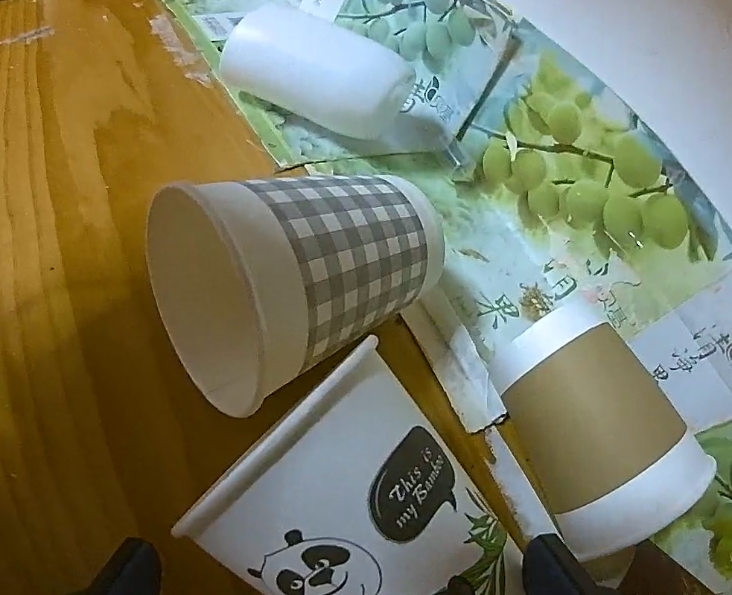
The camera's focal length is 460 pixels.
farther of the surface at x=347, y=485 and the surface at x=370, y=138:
The surface at x=370, y=138.
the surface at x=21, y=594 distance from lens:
9.2 centimetres.
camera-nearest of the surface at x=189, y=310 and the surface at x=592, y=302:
The surface at x=189, y=310.
